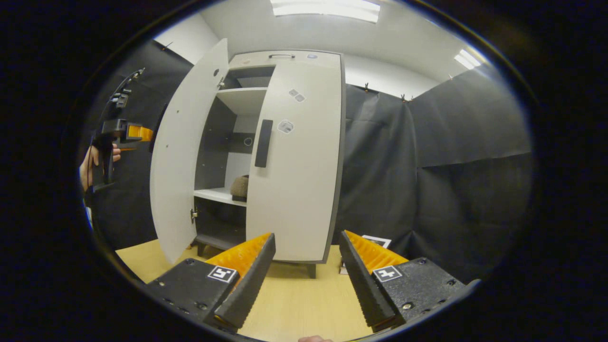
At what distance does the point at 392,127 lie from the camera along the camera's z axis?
101.3 centimetres

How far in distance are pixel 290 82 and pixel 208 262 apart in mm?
572

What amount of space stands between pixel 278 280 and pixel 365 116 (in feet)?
4.08

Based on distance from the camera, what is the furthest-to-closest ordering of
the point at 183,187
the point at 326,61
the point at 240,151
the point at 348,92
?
1. the point at 348,92
2. the point at 240,151
3. the point at 326,61
4. the point at 183,187

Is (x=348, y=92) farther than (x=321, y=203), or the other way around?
(x=348, y=92)

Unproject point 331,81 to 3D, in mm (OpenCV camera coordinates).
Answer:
(94, -385, 452)

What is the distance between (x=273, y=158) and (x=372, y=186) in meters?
0.81

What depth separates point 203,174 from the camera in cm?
50.1

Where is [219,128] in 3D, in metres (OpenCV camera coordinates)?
(-0.382, -0.231, 0.572)

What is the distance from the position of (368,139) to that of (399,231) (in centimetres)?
83.5

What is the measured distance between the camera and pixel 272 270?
471mm

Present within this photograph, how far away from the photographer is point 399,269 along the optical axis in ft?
0.20

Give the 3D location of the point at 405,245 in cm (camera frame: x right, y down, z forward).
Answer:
(81.5, 65.3, 91.6)

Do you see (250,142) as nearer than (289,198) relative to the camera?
No

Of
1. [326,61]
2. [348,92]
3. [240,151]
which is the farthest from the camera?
[348,92]

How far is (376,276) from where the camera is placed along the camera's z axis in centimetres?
6.1

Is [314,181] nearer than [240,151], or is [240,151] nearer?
[314,181]

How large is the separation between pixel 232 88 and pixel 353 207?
108.3cm

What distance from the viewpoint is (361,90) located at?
105.1 cm

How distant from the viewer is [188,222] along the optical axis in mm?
390

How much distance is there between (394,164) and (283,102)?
93.2 cm

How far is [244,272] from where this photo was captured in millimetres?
75

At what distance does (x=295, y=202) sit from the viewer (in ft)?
1.40
